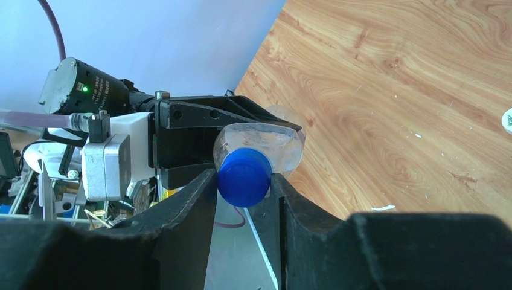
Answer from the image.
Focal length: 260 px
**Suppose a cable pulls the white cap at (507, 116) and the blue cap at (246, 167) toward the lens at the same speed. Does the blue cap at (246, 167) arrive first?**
Yes

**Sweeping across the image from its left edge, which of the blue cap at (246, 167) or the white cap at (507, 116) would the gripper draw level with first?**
The blue cap

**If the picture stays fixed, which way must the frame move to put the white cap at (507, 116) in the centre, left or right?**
Right

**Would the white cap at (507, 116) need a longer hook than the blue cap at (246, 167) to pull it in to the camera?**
Yes

